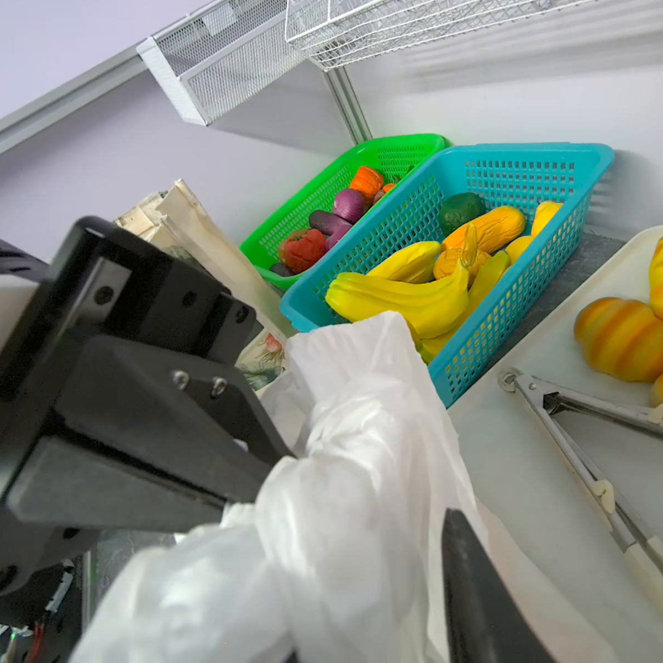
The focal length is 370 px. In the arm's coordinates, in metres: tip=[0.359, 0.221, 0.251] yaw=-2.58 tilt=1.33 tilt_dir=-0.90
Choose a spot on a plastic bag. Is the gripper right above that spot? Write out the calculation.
Plastic bag: at (314, 574)
Going straight down, the gripper lands at: (383, 531)
Offset right in the image ≈ -0.007 m
Offset up in the image ≈ -0.013 m
Image right, in the arm's axes = (cos(yaw), sin(yaw)) = (cos(-2.58), sin(-2.58)) = (-0.846, -0.533)
Image up, in the arm's axes = (-sin(yaw), cos(yaw)) = (0.533, -0.846)
Move = offset right * image right + offset up * image up = -0.007 * (-0.846, -0.533) + (-0.013) * (0.533, -0.846) = (-0.001, 0.015) m
Goal = tip + move = (0.359, 0.221) + (-0.001, 0.015) = (0.358, 0.236) m
Distance to move = sqrt((-0.001)^2 + 0.015^2) = 0.015 m
Lined up (within 0.02 m)? 0.015 < 0.02, so yes
